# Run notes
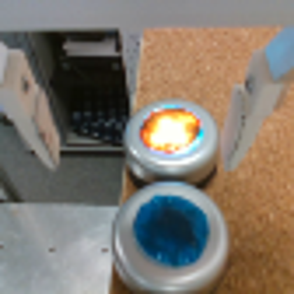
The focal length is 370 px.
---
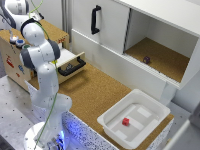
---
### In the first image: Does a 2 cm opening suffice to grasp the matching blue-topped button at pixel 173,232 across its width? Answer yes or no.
No.

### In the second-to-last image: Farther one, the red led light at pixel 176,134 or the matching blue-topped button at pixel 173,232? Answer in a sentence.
Measured from the camera, the farther of the red led light at pixel 176,134 and the matching blue-topped button at pixel 173,232 is the red led light.

